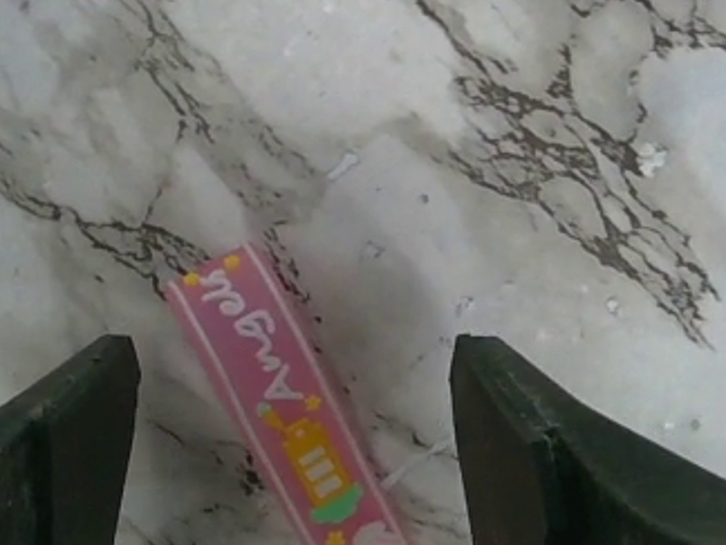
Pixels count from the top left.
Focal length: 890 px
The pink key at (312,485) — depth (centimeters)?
16.8 cm

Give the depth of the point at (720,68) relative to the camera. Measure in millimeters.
170 mm

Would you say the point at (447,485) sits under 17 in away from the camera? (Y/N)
Y

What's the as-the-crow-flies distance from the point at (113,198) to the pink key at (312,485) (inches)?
2.6 in

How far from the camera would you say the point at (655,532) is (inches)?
2.7 in

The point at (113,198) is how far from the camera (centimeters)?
16.3 cm

